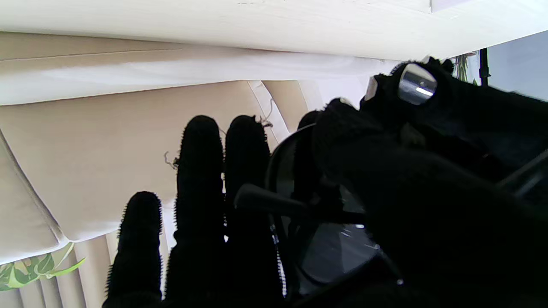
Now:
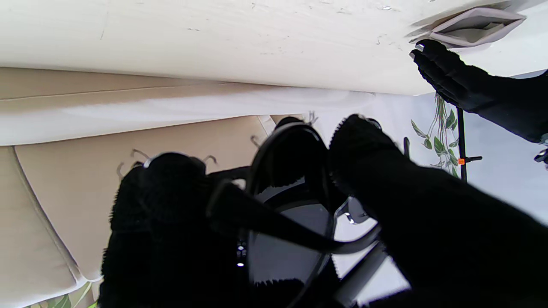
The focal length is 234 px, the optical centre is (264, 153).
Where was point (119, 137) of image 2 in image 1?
[99, 100]
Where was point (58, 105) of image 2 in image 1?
[34, 66]
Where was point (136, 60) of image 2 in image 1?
[106, 13]
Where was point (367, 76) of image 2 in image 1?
[372, 35]
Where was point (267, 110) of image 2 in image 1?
[260, 75]
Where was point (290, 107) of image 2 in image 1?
[286, 73]
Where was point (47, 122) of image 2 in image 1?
[24, 82]
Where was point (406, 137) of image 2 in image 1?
hidden
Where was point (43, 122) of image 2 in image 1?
[20, 83]
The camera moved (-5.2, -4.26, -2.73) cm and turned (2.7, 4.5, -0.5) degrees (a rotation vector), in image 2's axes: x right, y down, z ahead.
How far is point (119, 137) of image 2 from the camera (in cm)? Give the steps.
In image 1: (99, 100)
Lens distortion: small
Without the rotation = (99, 100) rotated by (-2.7, -4.5, 0.5) degrees = (72, 107)
Disparity in x = 72 − 119 = -47 px
Pixels from centre = 72 − 264 = -192 px
Depth = (focal length × move right − pixels from centre × move ahead) ÷ disparity = (234 × (-5.2) − (-192) × (-2.73)) ÷ (-47) = (-1216.8 − 524.16) ÷ (-47) = -1740.96 ÷ (-47) = 37.0 cm
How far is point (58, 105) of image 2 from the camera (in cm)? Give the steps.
In image 1: (34, 66)
Lens distortion: small
Without the rotation = (34, 66) rotated by (-2.7, -4.5, 0.5) degrees = (0, 69)
Disparity in x = 0 − 58 = -58 px
Pixels from centre = 0 − 264 = -264 px
Depth = (focal length × move right − pixels from centre × move ahead) ÷ disparity = (234 × (-5.2) − (-264) × (-2.73)) ÷ (-58) = (-1216.8 − 720.72) ÷ (-58) = -1937.52 ÷ (-58) = 33.4 cm
